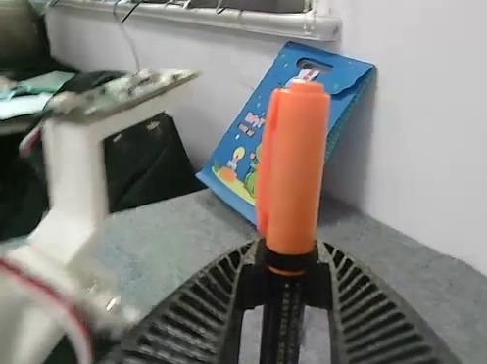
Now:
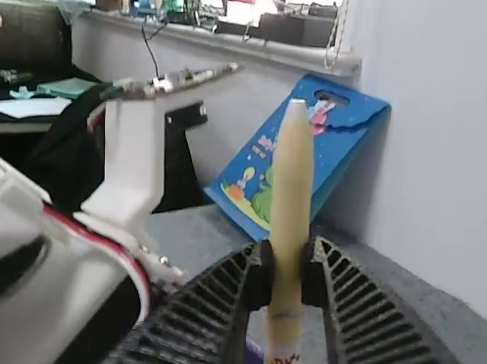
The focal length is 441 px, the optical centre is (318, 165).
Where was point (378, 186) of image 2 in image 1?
[372, 153]
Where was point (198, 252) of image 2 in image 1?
[193, 242]
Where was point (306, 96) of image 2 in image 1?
[288, 66]
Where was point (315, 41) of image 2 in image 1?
[291, 6]
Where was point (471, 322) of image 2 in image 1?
[478, 283]
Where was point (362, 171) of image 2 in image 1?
[354, 139]
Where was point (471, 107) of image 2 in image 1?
[461, 60]
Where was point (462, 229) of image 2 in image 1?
[461, 189]
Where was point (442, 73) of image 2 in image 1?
[427, 27]
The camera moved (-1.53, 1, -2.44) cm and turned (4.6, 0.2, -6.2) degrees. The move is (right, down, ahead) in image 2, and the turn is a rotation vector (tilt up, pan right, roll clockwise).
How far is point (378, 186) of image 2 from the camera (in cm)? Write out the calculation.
Match in image 1: (372, 153)
Lens distortion: small
Without the rotation = (372, 153) rotated by (-4.6, -0.2, 6.2) degrees = (370, 194)
Parallax in x = 370 − 378 = -8 px, too small to triangulate
Depth ≈ 63.9 cm
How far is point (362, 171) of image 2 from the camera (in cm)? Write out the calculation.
Match in image 1: (354, 139)
Lens distortion: small
Without the rotation = (354, 139) rotated by (-4.6, -0.2, 6.2) degrees = (353, 178)
Parallax in x = 353 − 362 = -9 px, too small to triangulate
Depth ≈ 66.1 cm
